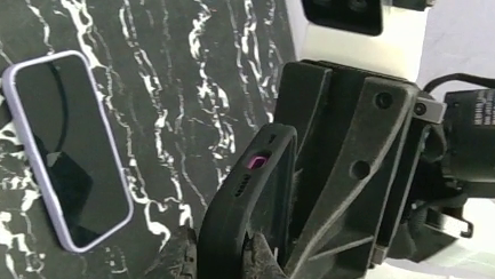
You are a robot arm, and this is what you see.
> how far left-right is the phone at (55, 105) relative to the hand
127 millimetres to the left.
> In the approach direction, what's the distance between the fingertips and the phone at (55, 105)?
199 millimetres.
